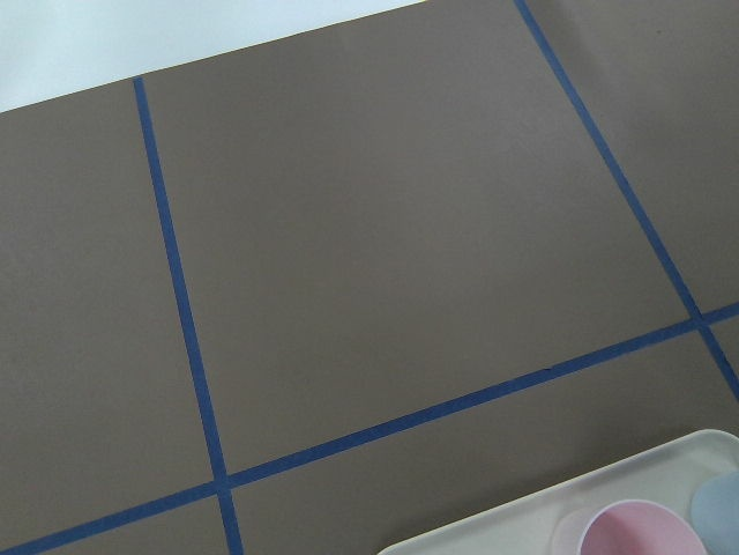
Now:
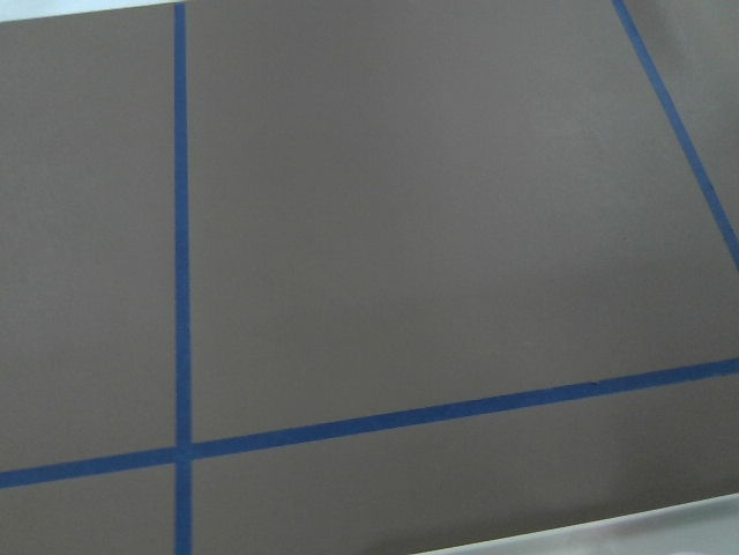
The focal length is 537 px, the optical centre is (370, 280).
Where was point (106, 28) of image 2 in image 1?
[74, 112]
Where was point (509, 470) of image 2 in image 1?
[490, 452]
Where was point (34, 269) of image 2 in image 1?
[59, 349]
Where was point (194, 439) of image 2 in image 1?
[229, 472]
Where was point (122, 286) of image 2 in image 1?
[140, 351]
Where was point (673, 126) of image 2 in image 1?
[590, 131]
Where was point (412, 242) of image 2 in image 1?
[382, 271]
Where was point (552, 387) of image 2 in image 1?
[515, 378]
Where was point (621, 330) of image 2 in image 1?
[566, 319]
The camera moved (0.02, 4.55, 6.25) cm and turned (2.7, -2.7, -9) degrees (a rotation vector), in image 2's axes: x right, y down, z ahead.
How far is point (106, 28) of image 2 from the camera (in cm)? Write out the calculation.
Match in image 1: (74, 112)
Lens distortion: small
Corrected for the turn = (74, 112) rotated by (-2.7, 2.7, 9) degrees = (137, 102)
Parallax in y = 102 − 28 = 74 px
Pixels from centre = 102 − 280 = -178 px
Depth = (focal length × move down − pixels from centre × move ahead) / parallax = (537 × 4.55 − (-178) × 6.25) / 74 = (2443.35 − (-1112.5)) / 74 = 3555.85 / 74 = 48.1 cm
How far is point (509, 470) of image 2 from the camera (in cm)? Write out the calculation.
Match in image 1: (490, 452)
Lens distortion: small
Corrected for the turn = (490, 452) rotated by (-2.7, 2.7, 9) degrees = (488, 502)
Parallax in y = 502 − 470 = 32 px
Pixels from centre = 502 − 280 = 222 px
Depth = (focal length × move down − pixels from centre × move ahead) / parallax = (537 × 4.55 − 222 × 6.25) / 32 = (2443.35 − 1387.5) / 32 = 1055.85 / 32 = 33.0 cm
